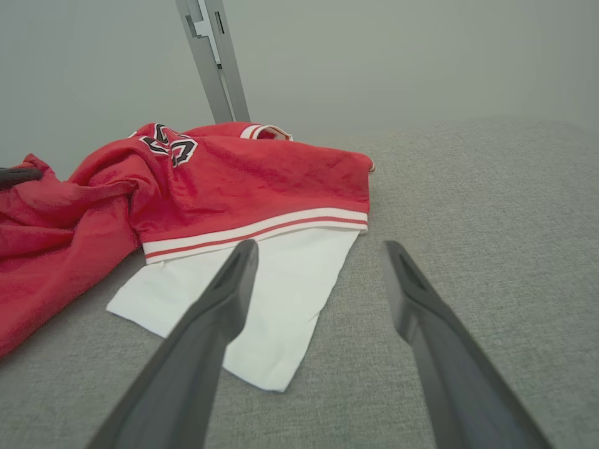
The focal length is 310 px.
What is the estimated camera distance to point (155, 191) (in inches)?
9.05

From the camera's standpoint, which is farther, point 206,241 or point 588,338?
point 206,241

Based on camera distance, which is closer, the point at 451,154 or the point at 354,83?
the point at 451,154

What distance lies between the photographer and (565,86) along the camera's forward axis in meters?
0.615

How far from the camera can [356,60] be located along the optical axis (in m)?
0.593

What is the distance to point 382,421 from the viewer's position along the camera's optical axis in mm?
138

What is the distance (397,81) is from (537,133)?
34.3 cm

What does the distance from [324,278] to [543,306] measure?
4.97 inches

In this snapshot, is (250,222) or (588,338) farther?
(250,222)

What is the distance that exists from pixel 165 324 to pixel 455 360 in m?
0.168

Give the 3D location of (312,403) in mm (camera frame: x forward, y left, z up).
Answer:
(147, -7, -86)

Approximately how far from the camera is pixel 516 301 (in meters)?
0.173

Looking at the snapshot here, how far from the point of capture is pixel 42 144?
69.6 cm

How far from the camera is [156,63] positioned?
596mm

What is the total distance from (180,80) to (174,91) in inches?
1.05

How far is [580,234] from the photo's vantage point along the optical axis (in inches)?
8.09

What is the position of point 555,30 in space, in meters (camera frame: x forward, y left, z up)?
(0.552, -0.486, 0.370)

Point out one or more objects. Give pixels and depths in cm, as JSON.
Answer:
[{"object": "grey cushion", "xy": [532, 249], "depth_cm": 20.0}, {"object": "crumpled red jersey", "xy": [232, 181], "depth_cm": 25.1}, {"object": "grey post", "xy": [209, 63], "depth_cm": 59.7}]
